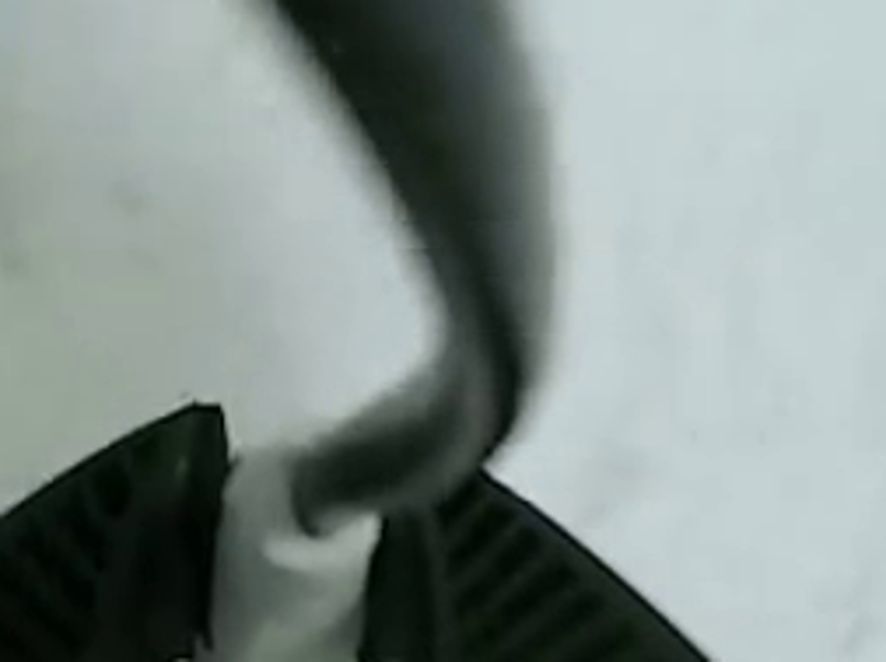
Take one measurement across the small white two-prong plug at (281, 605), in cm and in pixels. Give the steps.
Actual span ~ 1.2 cm
Endpoints: (212, 599), (362, 614)
Span in pixels = sqrt((362 - 212)**2 + (614 - 599)**2) = 151 px
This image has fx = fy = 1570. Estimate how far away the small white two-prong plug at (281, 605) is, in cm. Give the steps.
Distance = focal length * actual span / span in pixels = 1570 * 1.2 / 151 = 12.5 cm
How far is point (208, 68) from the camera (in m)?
0.19
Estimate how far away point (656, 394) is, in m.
0.18
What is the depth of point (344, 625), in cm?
12.6
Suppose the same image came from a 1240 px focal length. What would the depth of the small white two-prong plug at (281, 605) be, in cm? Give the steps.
Distance = focal length * actual span / span in pixels = 1240 * 1.2 / 151 = 9.9 cm
